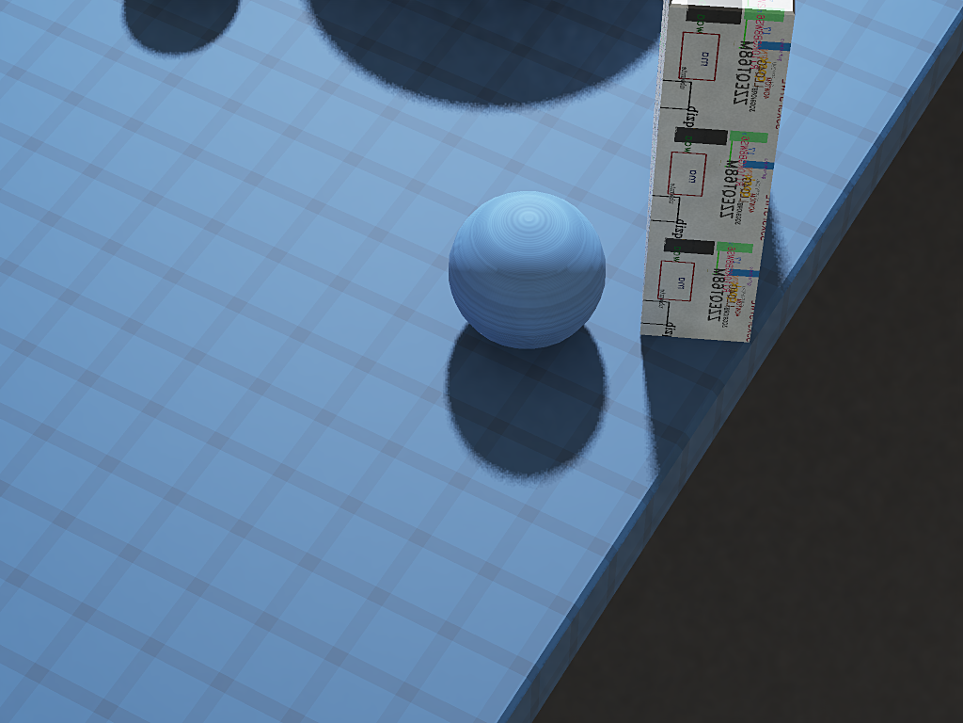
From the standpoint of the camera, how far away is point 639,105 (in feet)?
3.343

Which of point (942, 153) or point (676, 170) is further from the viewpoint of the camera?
point (942, 153)

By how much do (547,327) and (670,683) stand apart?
0.767m

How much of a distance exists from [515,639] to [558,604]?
1.9 cm

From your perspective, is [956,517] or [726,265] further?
[956,517]

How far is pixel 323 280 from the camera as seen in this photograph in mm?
967

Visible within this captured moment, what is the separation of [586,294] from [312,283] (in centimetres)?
10.4

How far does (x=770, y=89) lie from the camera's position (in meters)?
0.853

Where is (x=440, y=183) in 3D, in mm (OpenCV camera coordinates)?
(-15, -64, 995)

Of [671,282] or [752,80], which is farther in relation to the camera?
[671,282]

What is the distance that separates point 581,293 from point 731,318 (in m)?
0.057

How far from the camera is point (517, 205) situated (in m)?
0.920

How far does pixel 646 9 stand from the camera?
1049mm

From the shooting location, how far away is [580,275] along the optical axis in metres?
0.916

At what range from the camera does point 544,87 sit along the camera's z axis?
1024 millimetres

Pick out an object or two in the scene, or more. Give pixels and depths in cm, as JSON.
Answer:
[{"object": "ball", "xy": [527, 269], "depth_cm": 91.0}]

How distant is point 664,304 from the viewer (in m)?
0.939

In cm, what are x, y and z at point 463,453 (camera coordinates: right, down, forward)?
(-0.6, 3.0, 92.3)
